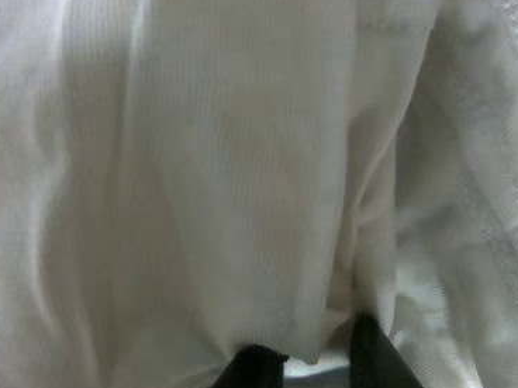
Which way, up or down in its own camera frame, should the end effector shift to point directly at the white cloth @ (231, 139)?
a) down
b) up
-> b)
The white cloth @ (231, 139): left or right of the hand?
a) left
b) right
-> a)
What's the distance from my viewpoint to the white cloth @ (231, 139)?
a) 5 in
b) 2 in
c) 10 in
d) 3 in
-> d)
